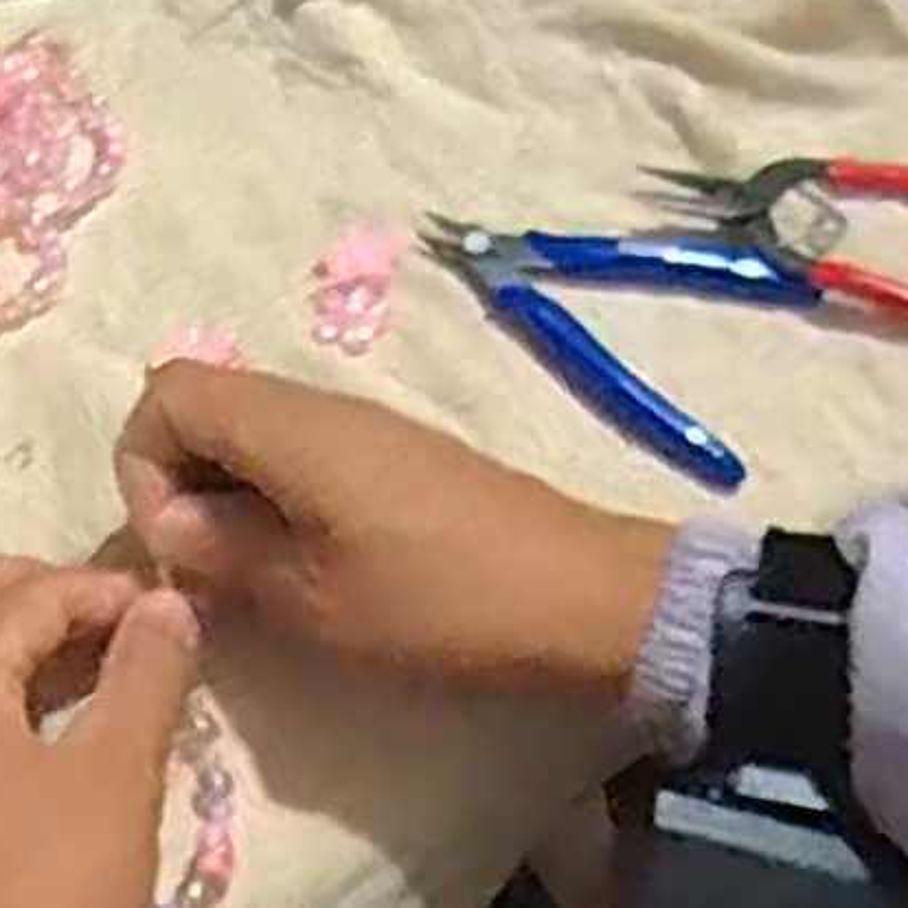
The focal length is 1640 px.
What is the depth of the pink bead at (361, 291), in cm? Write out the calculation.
Edge pixels: (356, 228), (356, 354)
Real size parallel to the image plane ≈ 3.9 cm
Apparent size = 354 − 228 = 126 px
Distance from the camera = focal length × real size / apparent size = 1640 × 3.9 / 126 = 50.8 cm
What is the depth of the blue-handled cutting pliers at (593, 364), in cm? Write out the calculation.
Edge pixels: (428, 217), (743, 482)
Real size parallel to the image plane ≈ 12.6 cm
Apparent size = √((743 − 428)² + (482 − 217)²) = 412 px
Distance from the camera = focal length × real size / apparent size = 1640 × 12.6 / 412 = 50.2 cm
